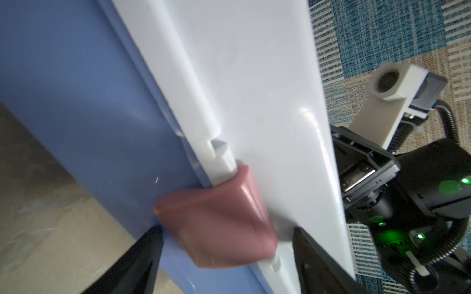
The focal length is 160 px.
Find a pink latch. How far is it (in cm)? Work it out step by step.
Pixel: (216, 223)
Edges: (179, 243), (265, 206)
Size in the image = √((265 - 179)² + (243 - 206)²) = 94 px
True size ≈ 4.8 cm
Depth = focal length × true size / size in the image = 160 × 4.8 / 94 = 8.2 cm
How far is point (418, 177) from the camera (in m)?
0.177
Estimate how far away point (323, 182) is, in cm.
8.1
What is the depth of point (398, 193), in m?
0.193
